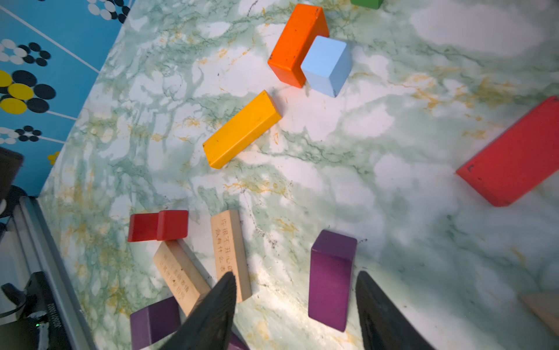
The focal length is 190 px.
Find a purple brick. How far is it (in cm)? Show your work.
Position in the image: (332, 253)
Edges: (309, 277), (350, 283)
Size in pixels = sqrt((350 - 309)^2 + (283 - 277)^2) = 41 px
Real size ≈ 2.9 cm
Distance from the camera = focal length * real size / size in pixels = 190 * 2.9 / 41 = 13.4 cm
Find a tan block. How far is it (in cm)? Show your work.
Position in the image: (228, 242)
Edges: (215, 259), (245, 254)
Size in pixels = sqrt((245 - 215)^2 + (259 - 254)^2) = 30 px
Real size ≈ 2.7 cm
Distance from the camera = focal length * real size / size in pixels = 190 * 2.7 / 30 = 17.1 cm
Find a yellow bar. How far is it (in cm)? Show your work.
Position in the image: (259, 115)
Edges: (207, 157), (273, 103)
Size in pixels = sqrt((273 - 207)^2 + (157 - 103)^2) = 85 px
Real size ≈ 8.8 cm
Distance from the camera = focal length * real size / size in pixels = 190 * 8.8 / 85 = 19.7 cm
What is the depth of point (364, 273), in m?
0.09
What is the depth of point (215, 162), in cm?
20.5
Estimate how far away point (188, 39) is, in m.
0.29
